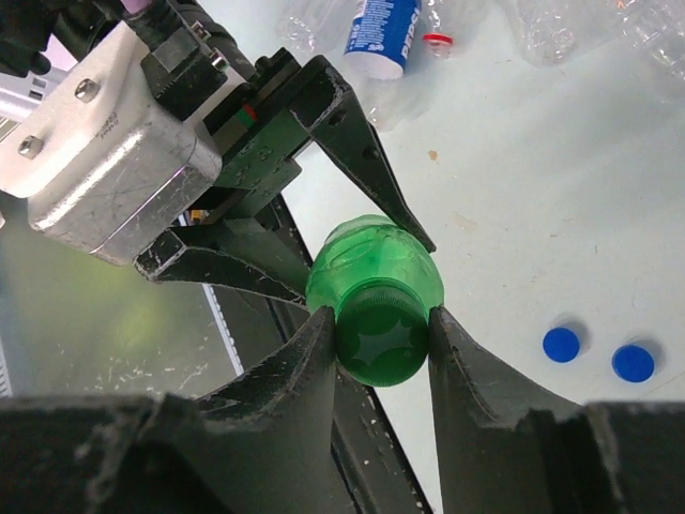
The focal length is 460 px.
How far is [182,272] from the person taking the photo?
0.18 meters

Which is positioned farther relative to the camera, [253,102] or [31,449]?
[253,102]

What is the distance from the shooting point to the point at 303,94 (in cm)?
15.8

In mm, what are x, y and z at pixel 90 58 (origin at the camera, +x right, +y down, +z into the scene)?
(-65, -51, 124)

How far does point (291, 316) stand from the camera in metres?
0.50

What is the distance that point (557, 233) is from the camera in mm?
400

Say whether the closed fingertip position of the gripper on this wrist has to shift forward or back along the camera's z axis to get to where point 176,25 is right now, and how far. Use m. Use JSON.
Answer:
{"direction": "back", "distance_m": 0.039}

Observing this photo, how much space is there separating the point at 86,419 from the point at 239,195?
187 mm

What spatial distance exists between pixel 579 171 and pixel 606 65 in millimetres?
104

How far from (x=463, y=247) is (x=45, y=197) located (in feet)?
1.22

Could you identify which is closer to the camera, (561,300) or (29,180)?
(29,180)

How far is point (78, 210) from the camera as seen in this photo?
0.367 ft

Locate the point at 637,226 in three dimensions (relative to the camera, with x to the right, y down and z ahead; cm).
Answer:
(25.4, -2.6, 37.3)

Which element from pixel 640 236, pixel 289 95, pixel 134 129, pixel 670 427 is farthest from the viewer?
pixel 640 236

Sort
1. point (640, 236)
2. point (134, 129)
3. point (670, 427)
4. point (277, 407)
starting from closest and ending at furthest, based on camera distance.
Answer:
point (670, 427), point (277, 407), point (134, 129), point (640, 236)

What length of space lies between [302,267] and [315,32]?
377 millimetres

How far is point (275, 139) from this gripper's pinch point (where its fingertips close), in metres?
0.08

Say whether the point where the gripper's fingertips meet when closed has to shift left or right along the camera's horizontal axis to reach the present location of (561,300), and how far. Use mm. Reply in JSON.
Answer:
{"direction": "right", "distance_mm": 180}

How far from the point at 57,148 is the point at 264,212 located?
419mm

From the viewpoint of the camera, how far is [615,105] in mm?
395

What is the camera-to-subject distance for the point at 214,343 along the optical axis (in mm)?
533

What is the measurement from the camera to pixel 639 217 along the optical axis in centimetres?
37.3

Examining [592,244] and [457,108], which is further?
[457,108]

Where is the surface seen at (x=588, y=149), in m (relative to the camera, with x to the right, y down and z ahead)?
(0.224, -0.098, 0.399)

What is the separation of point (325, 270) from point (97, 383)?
1.704ft

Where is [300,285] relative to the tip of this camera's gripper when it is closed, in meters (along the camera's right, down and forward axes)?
(-0.034, -0.004, 0.083)

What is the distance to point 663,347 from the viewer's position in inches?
13.87
